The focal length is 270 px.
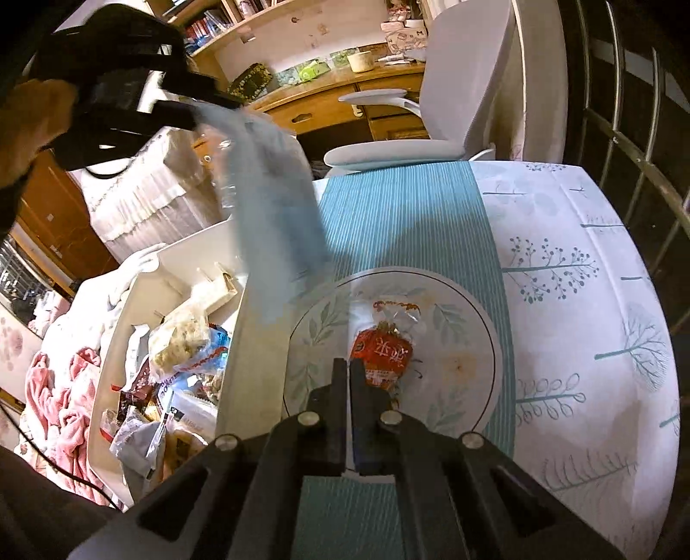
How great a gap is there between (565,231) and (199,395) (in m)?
0.441

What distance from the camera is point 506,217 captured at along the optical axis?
266mm

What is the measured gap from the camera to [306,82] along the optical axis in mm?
936

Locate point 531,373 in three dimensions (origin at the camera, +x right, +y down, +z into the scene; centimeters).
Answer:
(15.5, 6.4, 17.4)

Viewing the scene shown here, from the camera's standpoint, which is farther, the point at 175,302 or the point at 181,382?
the point at 175,302

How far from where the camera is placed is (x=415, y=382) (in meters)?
0.206

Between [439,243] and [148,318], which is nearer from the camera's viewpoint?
[439,243]

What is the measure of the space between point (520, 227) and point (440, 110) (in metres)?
0.483

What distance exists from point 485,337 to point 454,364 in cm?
3.7

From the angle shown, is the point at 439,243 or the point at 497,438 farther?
the point at 439,243

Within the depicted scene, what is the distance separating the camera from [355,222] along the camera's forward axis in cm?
33.3

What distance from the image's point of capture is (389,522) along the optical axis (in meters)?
0.146

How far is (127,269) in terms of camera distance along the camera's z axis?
2.519 ft

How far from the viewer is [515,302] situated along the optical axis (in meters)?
0.211

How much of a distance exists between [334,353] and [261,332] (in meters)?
0.072

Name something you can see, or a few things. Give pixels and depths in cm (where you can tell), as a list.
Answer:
- leaf-patterned plate (474, 327): 21.4 cm
- pink blanket (73, 434)
- white box (233, 327)
- red snack packet (382, 351): 19.1 cm

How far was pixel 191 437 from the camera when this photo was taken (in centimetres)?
16.4

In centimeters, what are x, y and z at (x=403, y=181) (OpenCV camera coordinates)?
(8.3, -16.8, 35.4)
